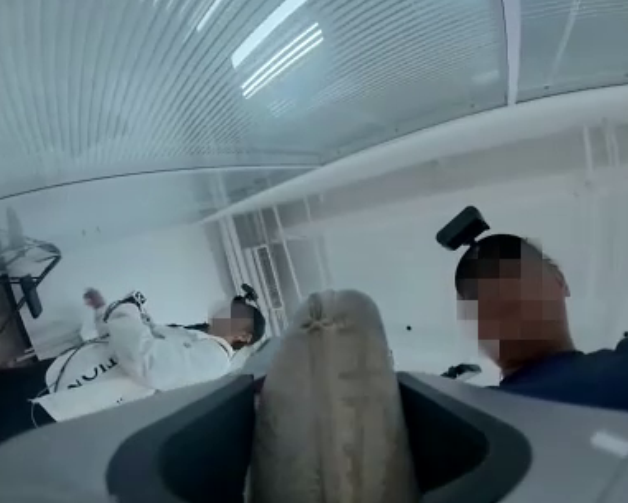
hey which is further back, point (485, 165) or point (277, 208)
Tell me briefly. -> Point (277, 208) is deeper.
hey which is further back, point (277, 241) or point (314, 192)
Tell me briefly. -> Point (277, 241) is deeper.
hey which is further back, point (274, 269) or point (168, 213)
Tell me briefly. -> Point (274, 269) is deeper.
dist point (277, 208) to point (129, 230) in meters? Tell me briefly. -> Straight line: 1.85 m.
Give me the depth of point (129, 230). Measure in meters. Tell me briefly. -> Roughly 2.03 m.
